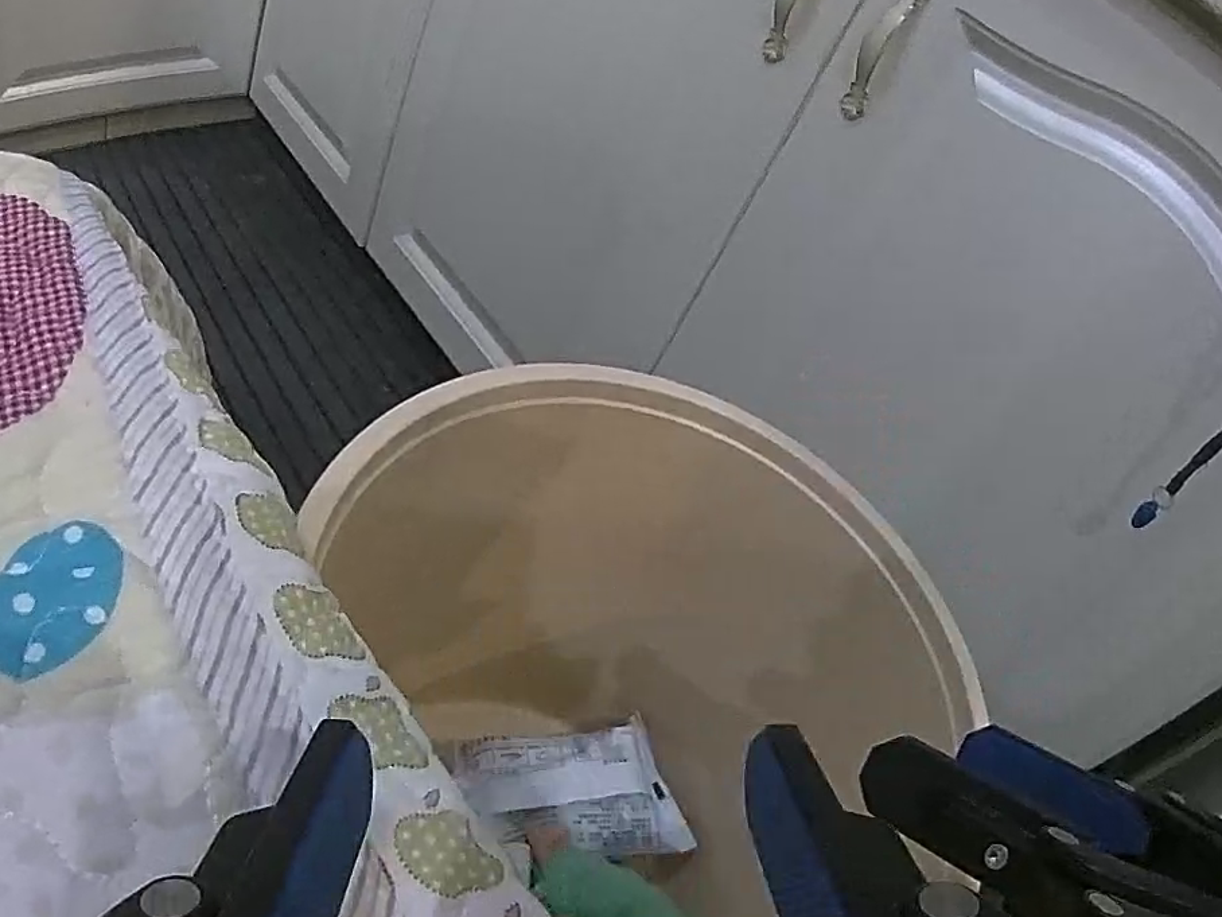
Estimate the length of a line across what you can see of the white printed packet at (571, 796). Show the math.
Actual size ~ 6.3 cm
Endpoints: (564, 734), (577, 845)
Size in the image = sqrt((577 - 564)**2 + (845 - 734)**2) = 112 px
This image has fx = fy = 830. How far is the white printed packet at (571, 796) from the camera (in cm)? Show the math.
Distance from the camera = focal length * actual size / size in the image = 830 * 6.3 / 112 = 46.7 cm
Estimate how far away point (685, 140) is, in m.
0.553
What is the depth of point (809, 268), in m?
0.514
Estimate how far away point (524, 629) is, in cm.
43.7
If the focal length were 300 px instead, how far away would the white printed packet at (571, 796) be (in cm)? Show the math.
Distance from the camera = focal length * actual size / size in the image = 300 * 6.3 / 112 = 16.9 cm
